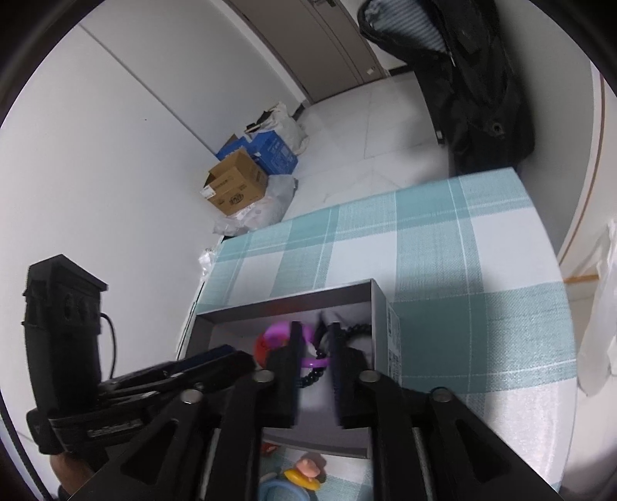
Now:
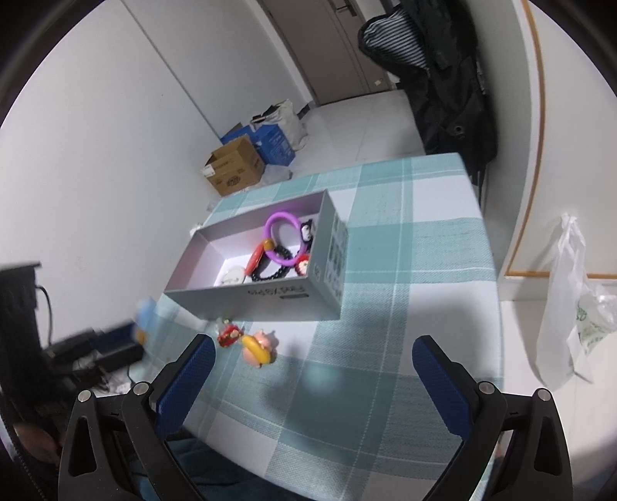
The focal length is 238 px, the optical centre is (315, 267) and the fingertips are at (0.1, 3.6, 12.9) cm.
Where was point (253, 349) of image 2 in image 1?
[298, 482]
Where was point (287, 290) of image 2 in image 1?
[342, 454]
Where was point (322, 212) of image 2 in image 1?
[375, 316]
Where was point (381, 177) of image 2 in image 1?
[427, 213]
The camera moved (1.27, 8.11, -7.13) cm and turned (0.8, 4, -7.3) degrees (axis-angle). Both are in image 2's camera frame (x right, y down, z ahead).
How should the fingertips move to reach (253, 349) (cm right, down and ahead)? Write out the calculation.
Match in image 1: (298, 482)
Lens distortion: too large to triangulate
Depth ≈ 18.1 cm
Right of the camera ≈ -5.0 cm
Down from the camera ≈ 6.6 cm
From the fingertips = (right, down, depth) - fingertips = (-5.0, 6.6, 18.1) - (0.1, 3.6, 12.9) = (-5.1, 3.0, 5.2) cm
If I closed now, would that point be between the fingertips? no
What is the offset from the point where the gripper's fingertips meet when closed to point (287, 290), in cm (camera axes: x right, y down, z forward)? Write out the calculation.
Match in image 1: (342, 454)
Lens distortion: too large to triangulate
Depth ≈ 16.5 cm
Right of the camera = (x - centre x) × depth / focal length = (287 - 315) × 16.5 / 238 = -1.9 cm
Down from the camera = (y - centre y) × depth / focal length = (290 - 267) × 16.5 / 238 = 1.6 cm
From the fingertips = (right, down, depth) - fingertips = (-1.9, 1.6, 16.5) - (0.1, 3.6, 12.9) = (-2.0, -2.0, 3.6) cm
If I closed now, would that point be between the fingertips? no
